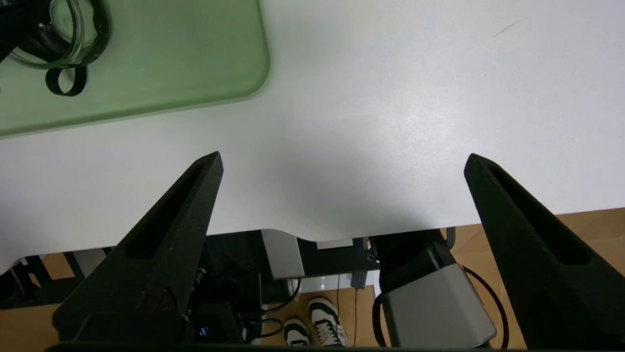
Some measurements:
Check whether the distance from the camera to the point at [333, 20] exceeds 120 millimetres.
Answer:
Yep
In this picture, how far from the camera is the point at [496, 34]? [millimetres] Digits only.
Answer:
266
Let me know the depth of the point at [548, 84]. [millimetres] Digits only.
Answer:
279
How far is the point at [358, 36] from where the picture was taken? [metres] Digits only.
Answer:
0.27
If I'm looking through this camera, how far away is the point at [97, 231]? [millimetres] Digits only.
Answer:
365
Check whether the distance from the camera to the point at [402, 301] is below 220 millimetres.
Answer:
Nope
